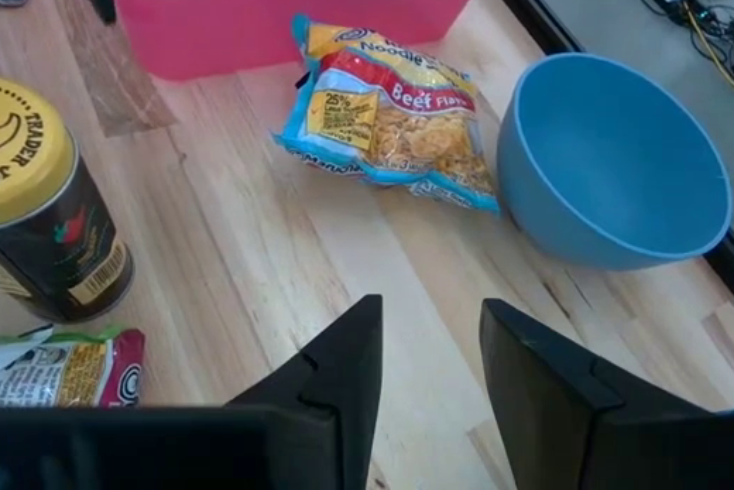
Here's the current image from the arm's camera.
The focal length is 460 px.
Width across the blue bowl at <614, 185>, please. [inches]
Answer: 5.8 in
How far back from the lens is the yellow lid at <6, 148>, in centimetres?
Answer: 13.3 cm
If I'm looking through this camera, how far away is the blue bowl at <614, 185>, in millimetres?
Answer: 338 mm
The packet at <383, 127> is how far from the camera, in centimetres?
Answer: 26.2 cm
